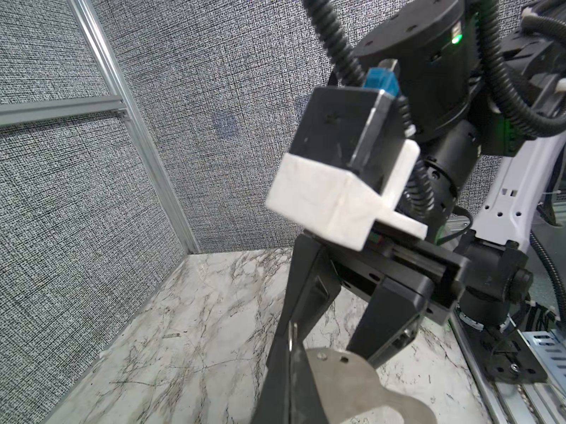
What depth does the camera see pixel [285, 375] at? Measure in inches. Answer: 2.9 inches, roughly.
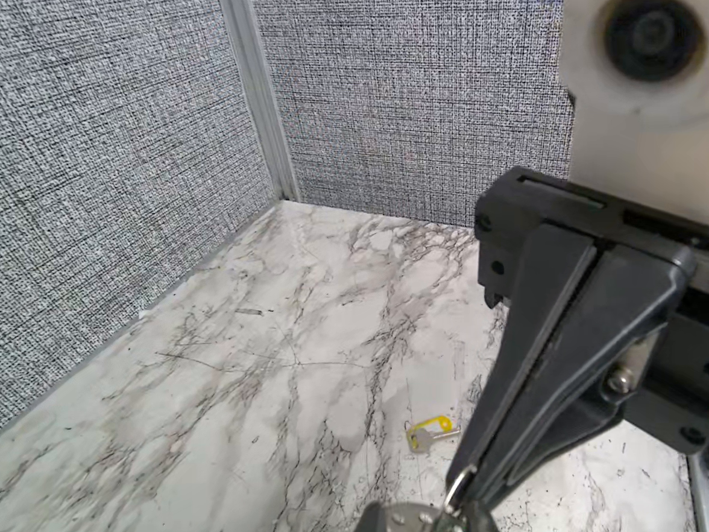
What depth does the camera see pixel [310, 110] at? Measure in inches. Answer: 32.0 inches, roughly.
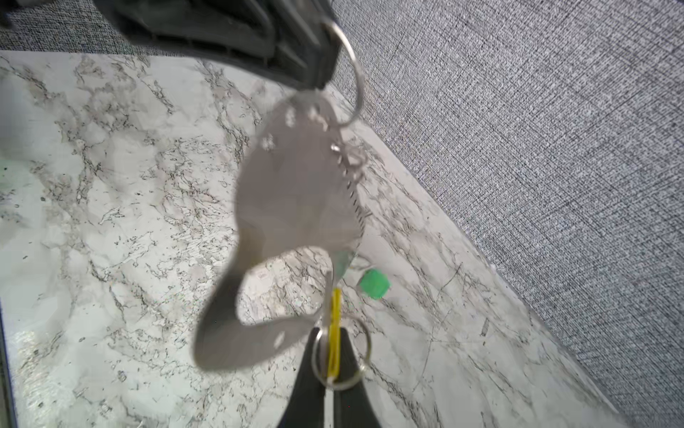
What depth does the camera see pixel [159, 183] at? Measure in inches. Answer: 14.7 inches, roughly.
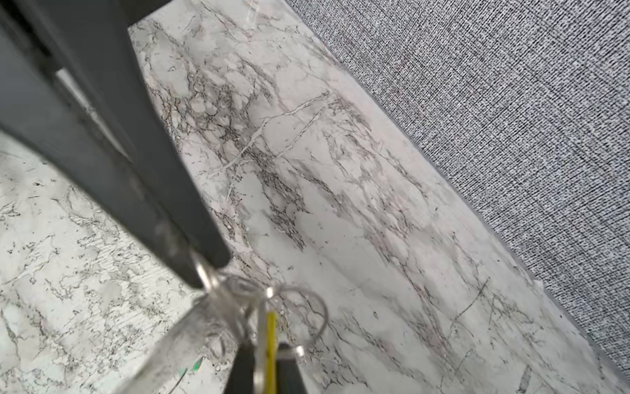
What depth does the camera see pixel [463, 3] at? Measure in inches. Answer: 22.1 inches, roughly.
